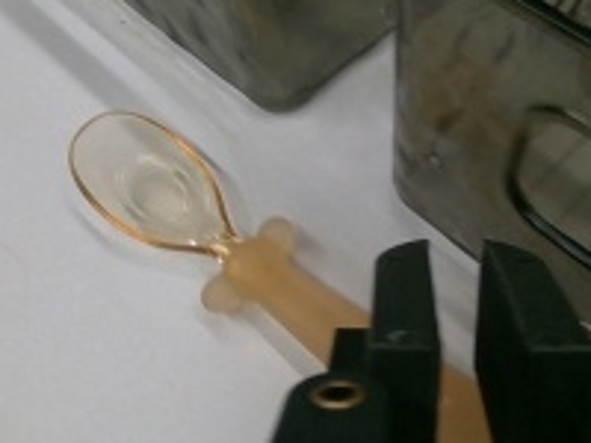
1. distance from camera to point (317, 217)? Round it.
Roughly 16 centimetres.
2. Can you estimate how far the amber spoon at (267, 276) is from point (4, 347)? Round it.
Roughly 6 centimetres.
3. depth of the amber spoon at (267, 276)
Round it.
Roughly 16 centimetres.
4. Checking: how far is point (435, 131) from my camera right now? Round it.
Roughly 13 centimetres.
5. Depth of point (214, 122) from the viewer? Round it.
Roughly 19 centimetres.
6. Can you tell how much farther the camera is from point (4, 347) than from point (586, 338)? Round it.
Roughly 9 centimetres.
